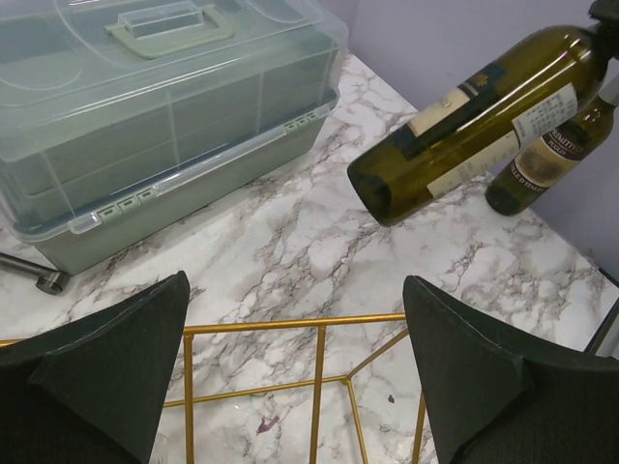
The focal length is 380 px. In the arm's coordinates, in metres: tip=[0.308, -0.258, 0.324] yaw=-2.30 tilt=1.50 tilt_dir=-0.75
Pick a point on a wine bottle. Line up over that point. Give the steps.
Wine bottle: pixel (536, 86)
Going straight down, the gripper lands at: (240, 424)
Error right in the picture ≈ 0.177 m
Error up in the picture ≈ 0.183 m
Picture right, in the arm's axes = (cos(yaw), sin(yaw)) = (cos(-2.30), sin(-2.30)) = (-0.666, -0.746)
Picture up, in the arm's axes = (-sin(yaw), cos(yaw)) = (0.746, -0.666)
Move = error right × picture right + error up × picture up = 0.177 × (-0.666, -0.746) + 0.183 × (0.746, -0.666) = (0.019, -0.254) m
Goal = tip + move = (0.308, -0.258) + (0.019, -0.254) = (0.327, -0.512) m
Distance to move = √(0.019² + (-0.254)²) = 0.255 m
Lined up before the move (within 0.02 m)? 0.255 ≥ 0.02, so no
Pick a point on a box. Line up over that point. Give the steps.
Box: pixel (130, 97)
Going straight down, the gripper lands at: (240, 424)
Error right in the picture ≈ -0.131 m
Error up in the picture ≈ 0.209 m
Picture right, in the arm's axes = (cos(yaw), sin(yaw)) = (cos(-2.30), sin(-2.30)) = (-0.666, -0.746)
Picture up, in the arm's axes = (-sin(yaw), cos(yaw)) = (0.746, -0.666)
Move = error right × picture right + error up × picture up = -0.131 × (-0.666, -0.746) + 0.209 × (0.746, -0.666) = (0.243, -0.041) m
Goal = tip + move = (0.308, -0.258) + (0.243, -0.041) = (0.551, -0.299) m
Distance to move = √(0.243² + (-0.041)²) = 0.246 m
Lined up before the move (within 0.02 m)? 0.246 ≥ 0.02, so no
